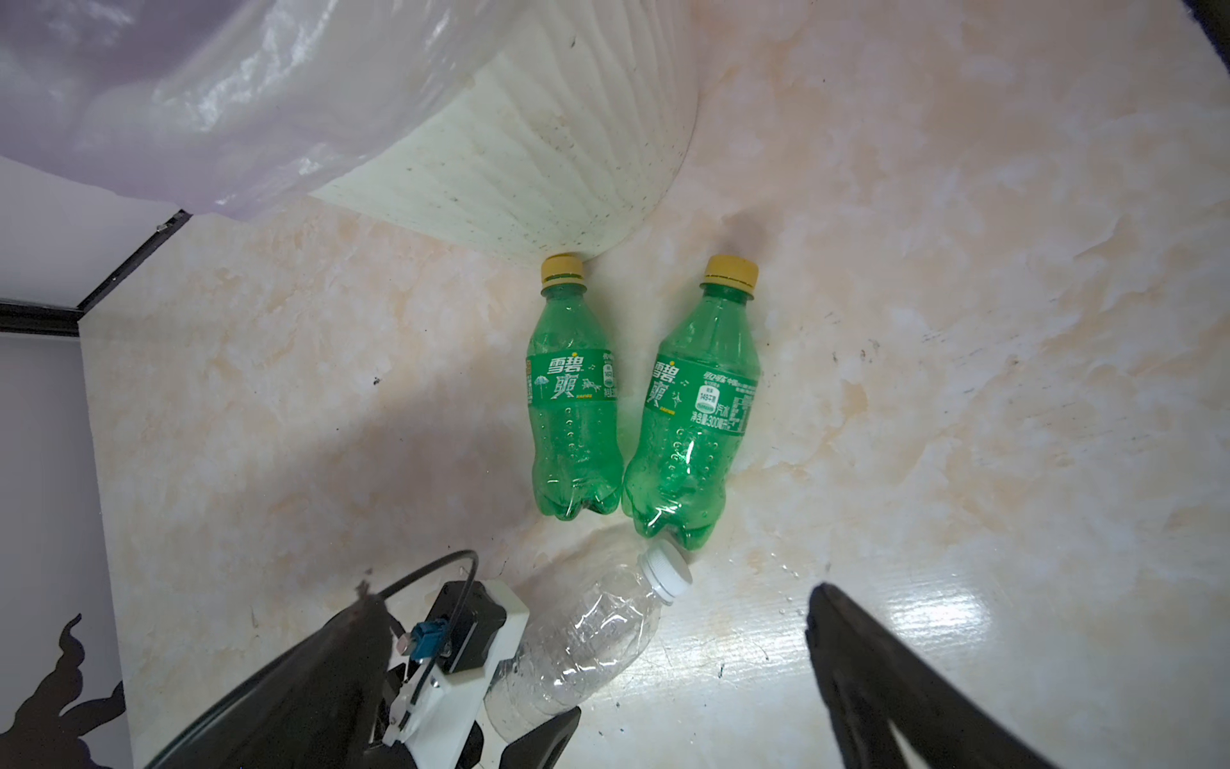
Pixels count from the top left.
Assuming the yellow cap at column 728, row 270 stays put, should the green label at column 698, row 393 be carried down or up in the picture to reach it? -> up
The yellow cap at column 728, row 270 stays where it is. Does the white cap at column 664, row 567 need to move up or down in the image to get there? -> up
